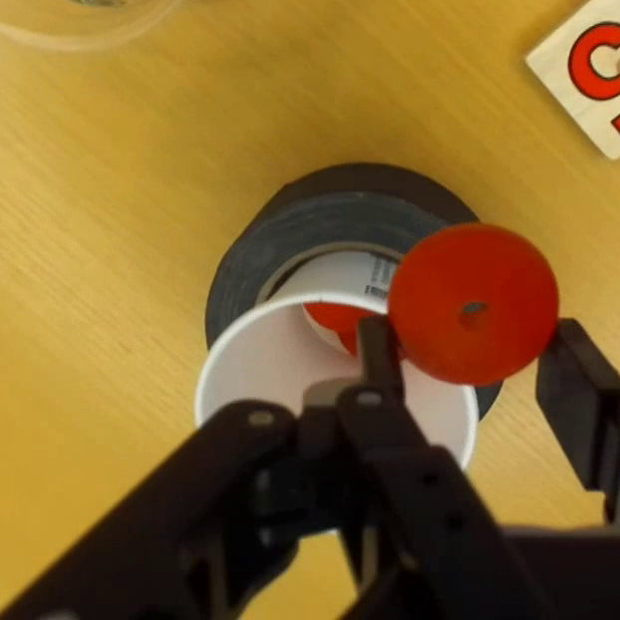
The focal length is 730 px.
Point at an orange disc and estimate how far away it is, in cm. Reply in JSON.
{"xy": [474, 302], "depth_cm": 16.0}
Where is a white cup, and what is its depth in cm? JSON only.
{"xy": [270, 357], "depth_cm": 28.3}
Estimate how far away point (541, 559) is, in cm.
9.1
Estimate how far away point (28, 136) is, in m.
0.327
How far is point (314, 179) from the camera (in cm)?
29.7
